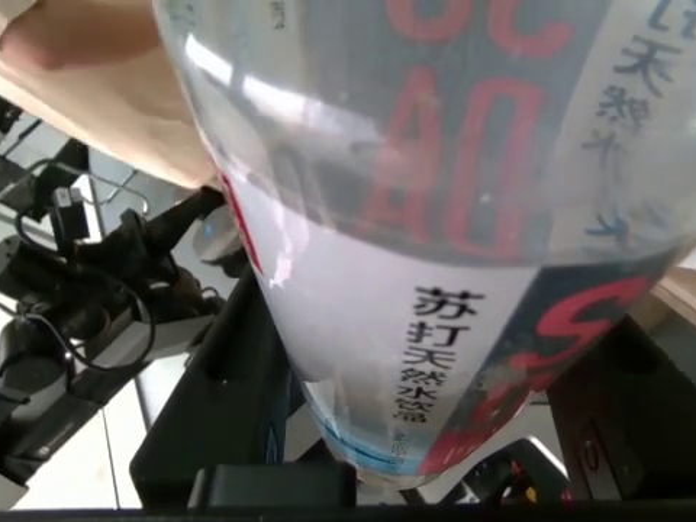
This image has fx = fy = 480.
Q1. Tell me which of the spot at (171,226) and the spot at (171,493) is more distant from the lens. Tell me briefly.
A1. The spot at (171,226) is the farther one.

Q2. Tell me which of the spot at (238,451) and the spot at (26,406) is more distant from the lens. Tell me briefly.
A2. The spot at (26,406) is the farther one.

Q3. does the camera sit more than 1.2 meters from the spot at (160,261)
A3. Nope

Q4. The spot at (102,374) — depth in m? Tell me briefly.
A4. The depth is 0.525 meters.

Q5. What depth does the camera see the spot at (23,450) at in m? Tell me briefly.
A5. Roughly 0.540 meters from the viewpoint.

